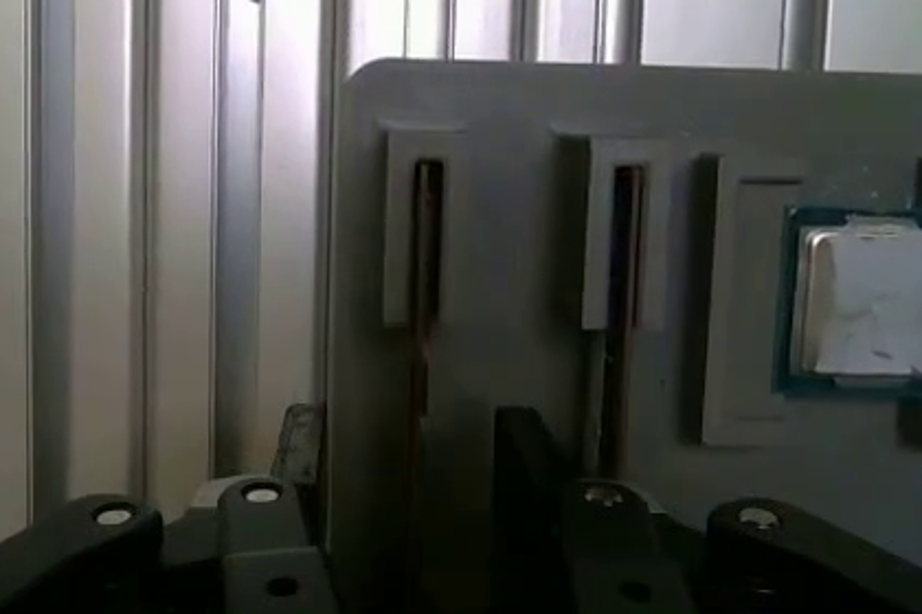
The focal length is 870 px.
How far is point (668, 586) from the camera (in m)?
0.09
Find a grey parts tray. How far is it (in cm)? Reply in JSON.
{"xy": [723, 152], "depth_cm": 17.2}
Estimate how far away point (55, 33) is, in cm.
18.2
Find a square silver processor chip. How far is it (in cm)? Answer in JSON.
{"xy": [879, 279], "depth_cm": 16.5}
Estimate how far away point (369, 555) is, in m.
0.18
